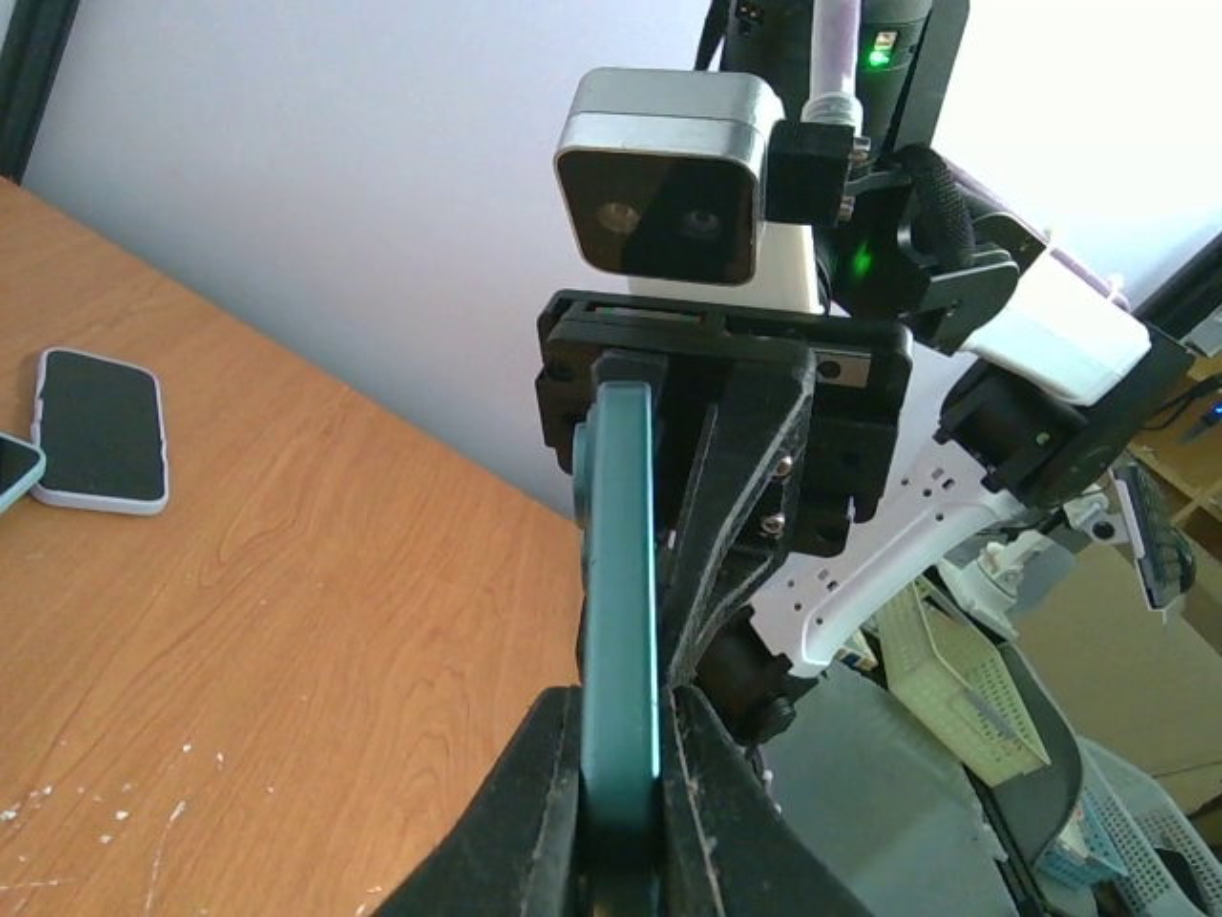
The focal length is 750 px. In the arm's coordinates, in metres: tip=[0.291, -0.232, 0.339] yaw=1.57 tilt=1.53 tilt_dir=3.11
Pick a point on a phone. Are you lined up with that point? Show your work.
Phone: at (621, 554)
Spot straight below the gripper: below the image
Gap right in the image ≈ -0.013 m
Gap up in the image ≈ 0.004 m
Image right, in the arm's axes = (cos(yaw), sin(yaw)) = (cos(1.57), sin(1.57)) = (0.001, 1.000)
Image up, in the arm's axes = (-sin(yaw), cos(yaw)) = (-1.000, 0.001)
Move = gap right × image right + gap up × image up = -0.013 × (0.001, 1.000) + 0.004 × (-1.000, 0.001) = (-0.004, -0.013) m
Target = tip + move = (0.291, -0.232) + (-0.004, -0.013) = (0.287, -0.245) m
Length of the move = √((-0.004)² + (-0.013)²) = 0.014 m
Lined up (within 0.02 m)? 0.014 < 0.02, so yes
